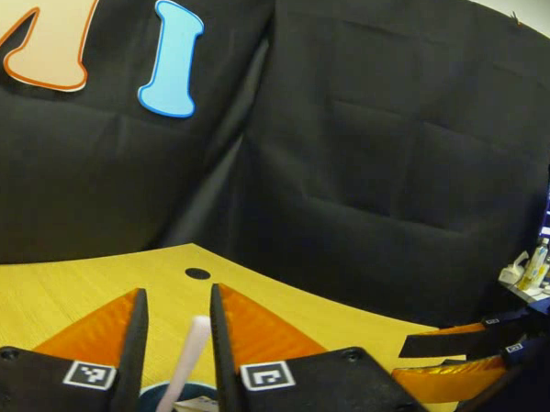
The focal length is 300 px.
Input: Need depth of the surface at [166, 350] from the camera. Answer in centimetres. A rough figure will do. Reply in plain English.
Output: The surface at [166, 350] appears at a camera distance of 36 cm.
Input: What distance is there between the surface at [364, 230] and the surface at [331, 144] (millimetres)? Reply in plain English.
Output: The real-world distance between the surface at [364, 230] and the surface at [331, 144] is approximately 282 mm.
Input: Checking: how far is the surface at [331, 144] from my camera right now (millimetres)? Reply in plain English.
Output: The surface at [331, 144] is at a depth of 788 mm.
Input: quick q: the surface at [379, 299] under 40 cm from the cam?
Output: nope
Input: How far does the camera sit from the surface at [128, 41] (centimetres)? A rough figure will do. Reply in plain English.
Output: From the lens, the surface at [128, 41] is about 39 cm away.
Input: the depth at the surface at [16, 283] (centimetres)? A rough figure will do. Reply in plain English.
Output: The surface at [16, 283] lies at roughly 31 cm from the camera.
